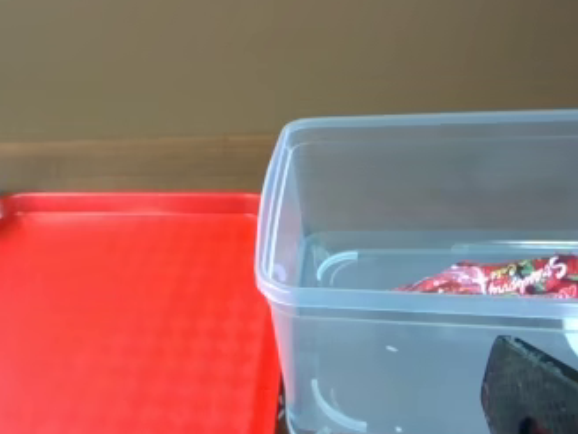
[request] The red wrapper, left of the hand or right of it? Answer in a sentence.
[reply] From the hand's current position, the red wrapper is to the right.
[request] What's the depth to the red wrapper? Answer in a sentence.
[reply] The depth of the red wrapper is 13.6 in.
